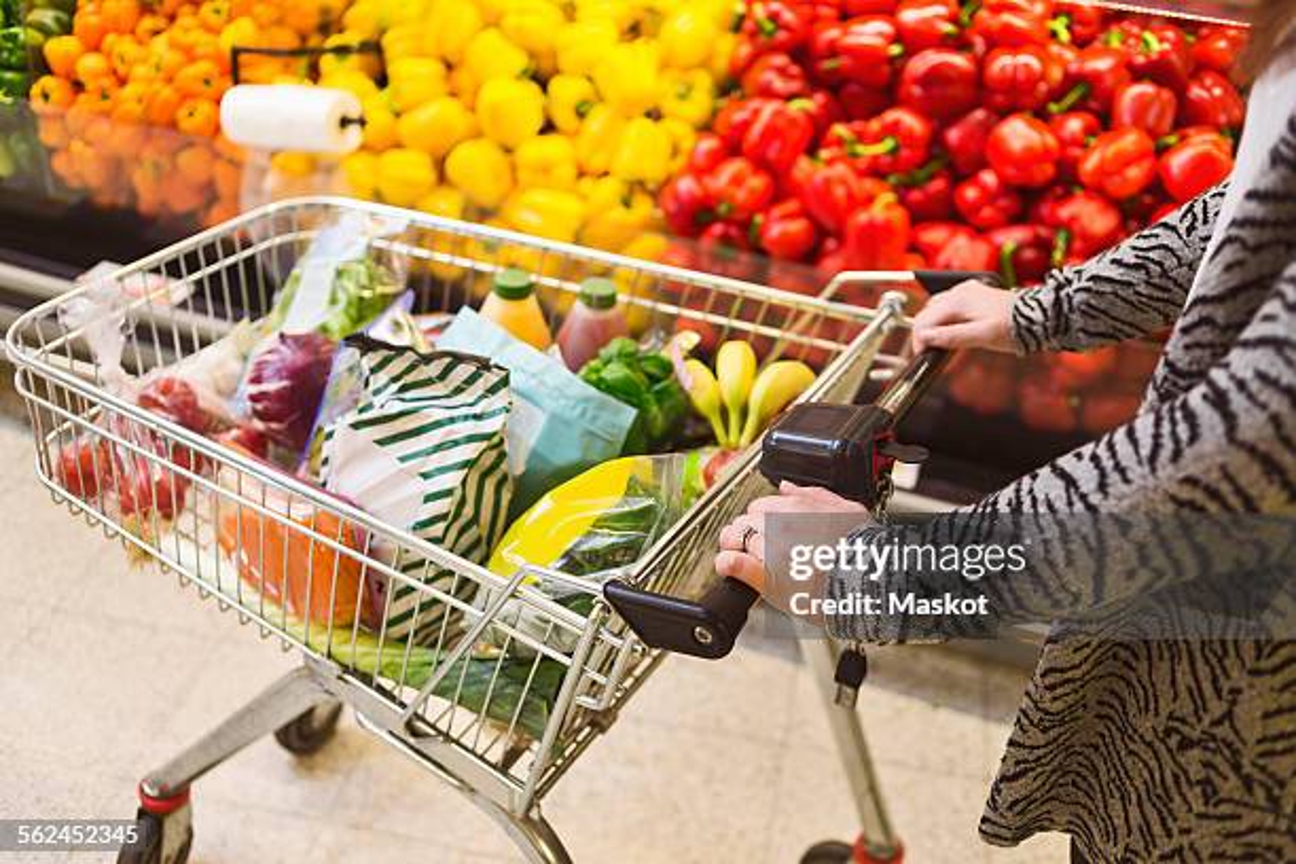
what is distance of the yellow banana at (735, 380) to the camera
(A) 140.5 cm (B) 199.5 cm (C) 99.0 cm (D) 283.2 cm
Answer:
B
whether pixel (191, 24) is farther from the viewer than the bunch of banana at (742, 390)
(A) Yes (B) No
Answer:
A
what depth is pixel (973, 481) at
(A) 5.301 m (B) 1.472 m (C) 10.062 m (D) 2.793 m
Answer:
D
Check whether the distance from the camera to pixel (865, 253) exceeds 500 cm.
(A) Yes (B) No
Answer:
B
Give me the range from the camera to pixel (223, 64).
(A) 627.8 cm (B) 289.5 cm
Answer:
B
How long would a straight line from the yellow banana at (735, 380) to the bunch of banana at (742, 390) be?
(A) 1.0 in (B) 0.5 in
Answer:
B
